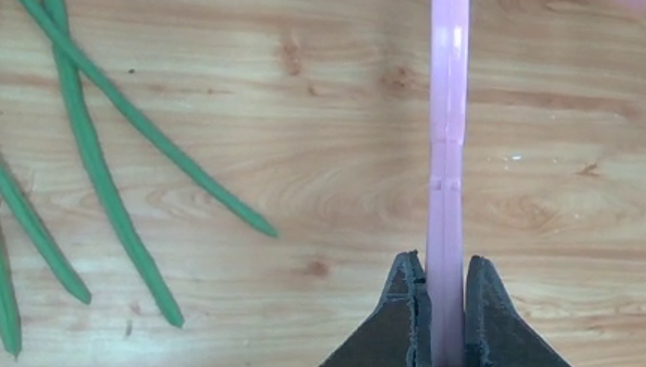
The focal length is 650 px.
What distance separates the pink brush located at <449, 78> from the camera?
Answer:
About 16.5 cm from the camera.
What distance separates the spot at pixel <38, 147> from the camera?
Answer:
About 49.8 cm from the camera.
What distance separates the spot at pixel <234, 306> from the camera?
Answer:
About 50.7 cm from the camera.
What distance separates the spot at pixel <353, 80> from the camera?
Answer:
About 53.9 cm from the camera.
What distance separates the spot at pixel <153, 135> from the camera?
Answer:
About 49.9 cm from the camera.
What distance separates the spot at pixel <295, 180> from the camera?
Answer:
About 52.3 cm from the camera.
